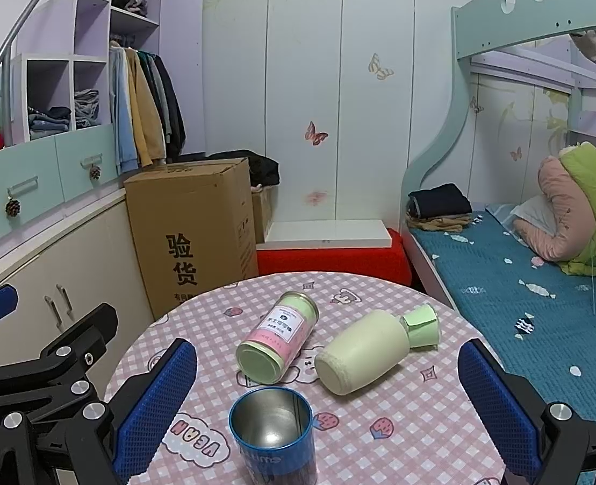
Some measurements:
Input: Find the depth of the blue metal cup located at (x=274, y=443). Round it.
Output: roughly 0.23 m
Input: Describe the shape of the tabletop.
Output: The tabletop is round.
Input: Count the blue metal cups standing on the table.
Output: Just one
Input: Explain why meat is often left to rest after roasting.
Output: Resting lets the juices settle back through the meat, so less runs out when it is carved.
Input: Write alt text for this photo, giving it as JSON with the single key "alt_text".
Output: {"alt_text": "Two black gripper jaws with blue pads in front of a table with a pink checked cloth, holding a cup and two containers lying on their sides, with a bed and a cardboard box behind."}
Input: How far is the pink checked cloth located at (x=412, y=418) from me, looking through this camera? Round it.
Output: roughly 0.34 m
